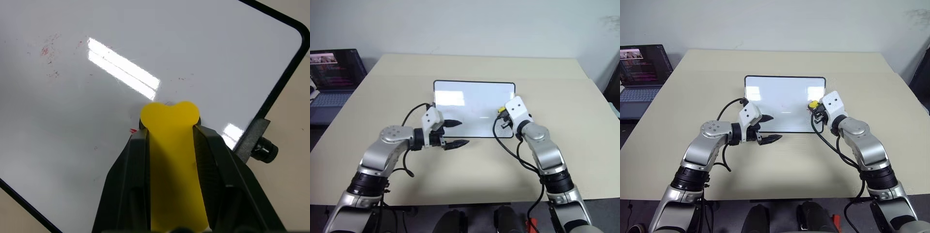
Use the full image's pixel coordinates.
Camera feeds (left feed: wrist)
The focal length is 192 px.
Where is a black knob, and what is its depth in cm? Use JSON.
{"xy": [263, 149], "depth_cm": 11.5}
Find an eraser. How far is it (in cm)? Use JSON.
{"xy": [170, 146], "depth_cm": 10.0}
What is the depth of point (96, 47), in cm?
13.6
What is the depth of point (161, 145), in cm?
10.0
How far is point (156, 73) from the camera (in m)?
0.130
